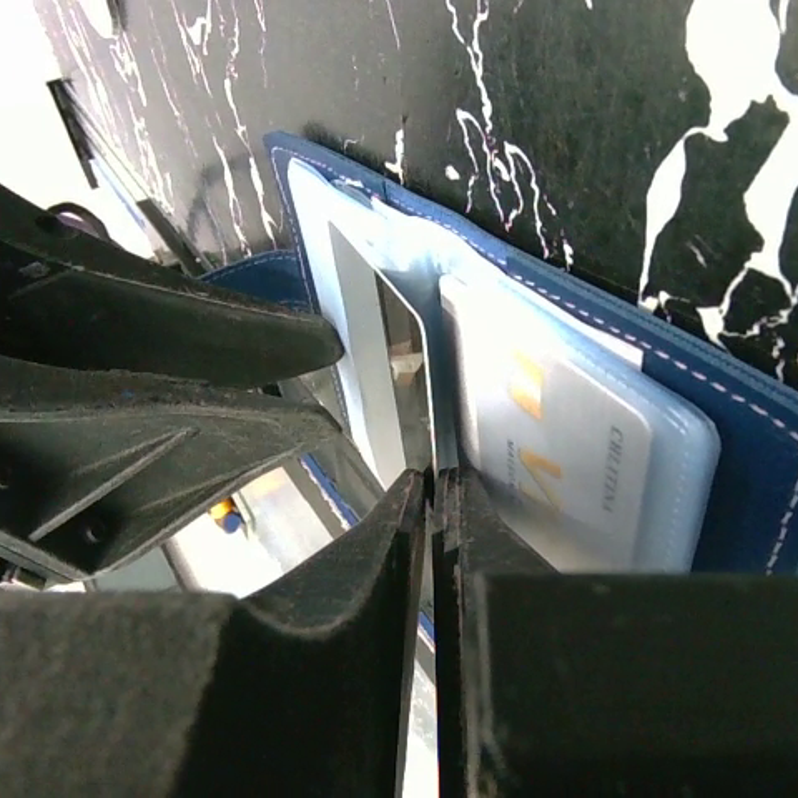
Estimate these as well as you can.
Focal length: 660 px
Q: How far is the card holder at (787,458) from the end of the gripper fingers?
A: 8.4 centimeters.
